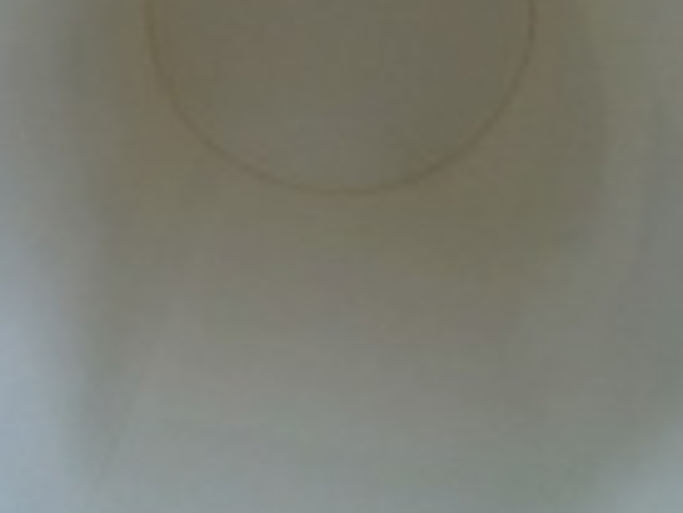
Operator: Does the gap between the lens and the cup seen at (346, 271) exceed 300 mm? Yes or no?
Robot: No
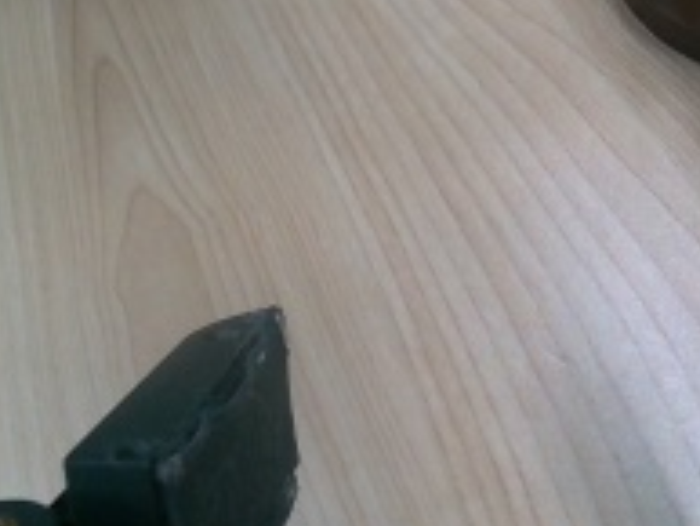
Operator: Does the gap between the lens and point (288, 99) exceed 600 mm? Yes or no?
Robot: No
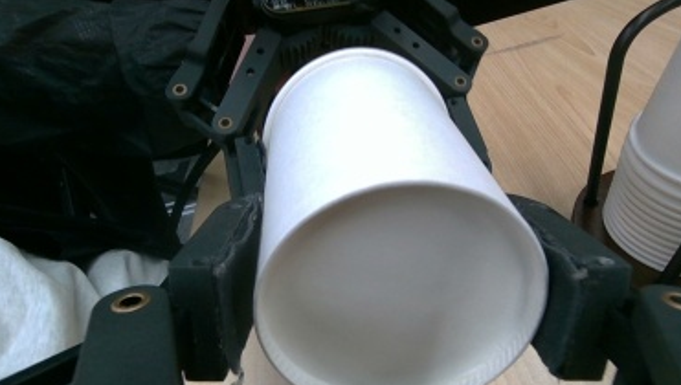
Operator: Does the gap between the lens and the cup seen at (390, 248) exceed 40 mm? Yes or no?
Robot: Yes
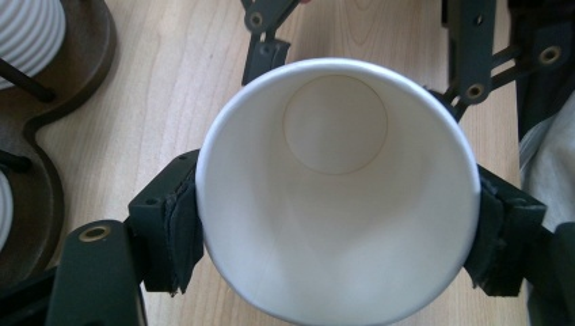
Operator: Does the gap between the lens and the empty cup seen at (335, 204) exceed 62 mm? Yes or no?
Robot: Yes
